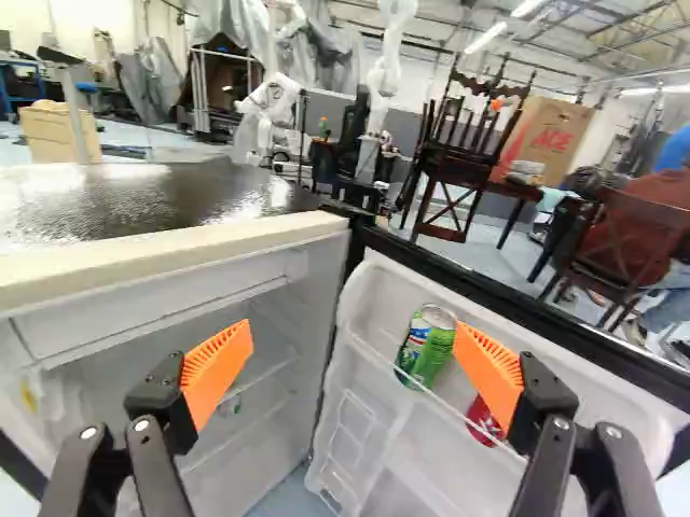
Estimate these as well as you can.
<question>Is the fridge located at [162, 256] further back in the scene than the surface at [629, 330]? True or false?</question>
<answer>false</answer>
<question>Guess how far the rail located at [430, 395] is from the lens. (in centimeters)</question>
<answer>34.5</answer>
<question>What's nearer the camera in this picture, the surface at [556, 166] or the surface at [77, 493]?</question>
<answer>surface at [77, 493]</answer>
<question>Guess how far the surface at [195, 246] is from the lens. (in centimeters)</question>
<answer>26.5</answer>
